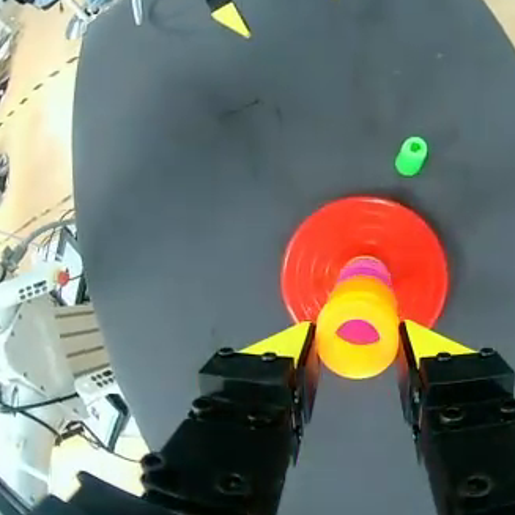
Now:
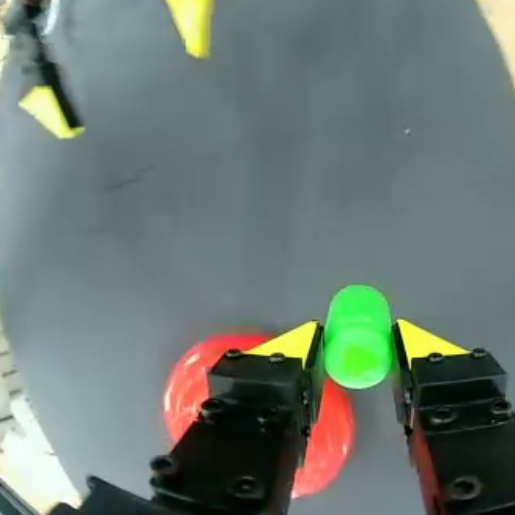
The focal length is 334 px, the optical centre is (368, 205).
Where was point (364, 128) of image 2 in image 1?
[414, 56]
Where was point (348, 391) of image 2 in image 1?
[436, 235]
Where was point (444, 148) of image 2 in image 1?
[467, 64]
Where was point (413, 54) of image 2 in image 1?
[434, 13]
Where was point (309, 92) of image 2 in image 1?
[373, 39]
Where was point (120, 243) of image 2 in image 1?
[238, 152]
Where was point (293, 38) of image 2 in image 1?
[354, 10]
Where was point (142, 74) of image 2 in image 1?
[242, 40]
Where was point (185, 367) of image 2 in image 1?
[304, 229]
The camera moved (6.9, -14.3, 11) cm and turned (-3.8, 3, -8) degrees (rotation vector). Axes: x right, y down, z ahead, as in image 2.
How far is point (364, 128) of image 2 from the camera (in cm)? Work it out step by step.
Match in image 1: (414, 56)
Lens distortion: too large to triangulate
Depth by eye ≈ 27.5 cm
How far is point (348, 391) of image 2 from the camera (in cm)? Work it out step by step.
Match in image 1: (436, 235)
Lens distortion: too large to triangulate
Depth by eye ≈ 25.7 cm
